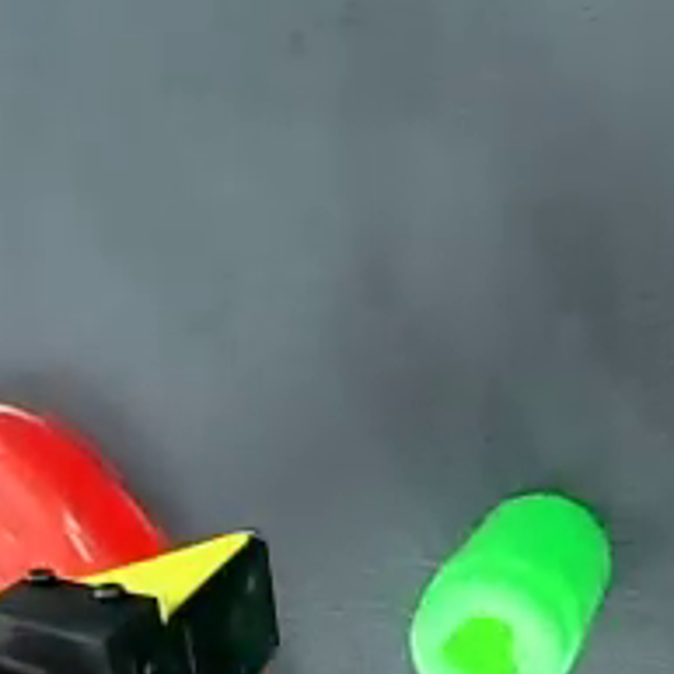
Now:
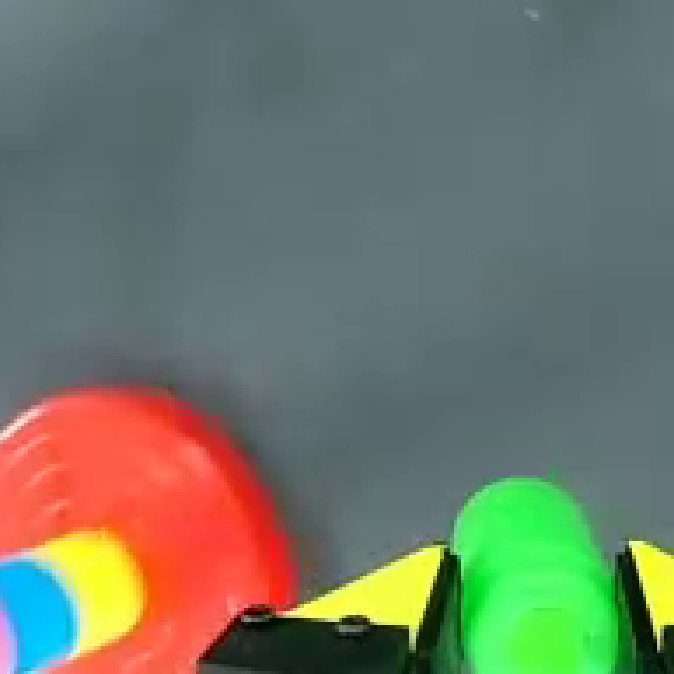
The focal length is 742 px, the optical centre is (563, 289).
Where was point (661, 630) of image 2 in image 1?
on the gripper
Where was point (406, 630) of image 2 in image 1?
on the gripper
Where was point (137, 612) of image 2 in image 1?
out of view
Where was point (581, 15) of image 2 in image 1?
out of view
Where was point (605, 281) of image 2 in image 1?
out of view
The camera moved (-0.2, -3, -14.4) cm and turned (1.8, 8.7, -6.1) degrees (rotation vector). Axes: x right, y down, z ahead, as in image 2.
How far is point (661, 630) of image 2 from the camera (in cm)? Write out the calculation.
In image 1: it moves with the camera, so can't triangulate
Estimated depth ≈ 8.8 cm
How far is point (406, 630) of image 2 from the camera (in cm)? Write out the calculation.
In image 1: it moves with the camera, so can't triangulate
Estimated depth ≈ 8.5 cm
